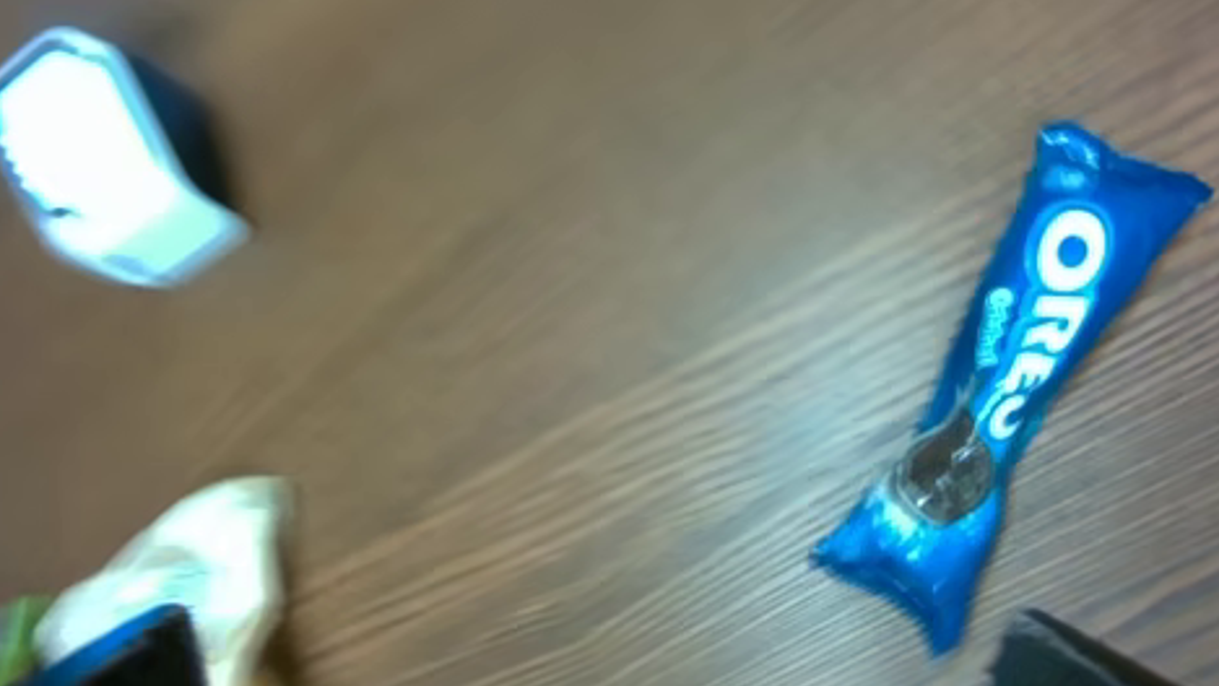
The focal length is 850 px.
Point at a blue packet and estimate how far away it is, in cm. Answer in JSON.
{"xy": [1105, 206], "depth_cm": 29.0}
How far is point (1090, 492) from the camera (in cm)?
31.1
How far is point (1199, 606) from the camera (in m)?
0.29
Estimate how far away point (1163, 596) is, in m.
0.30
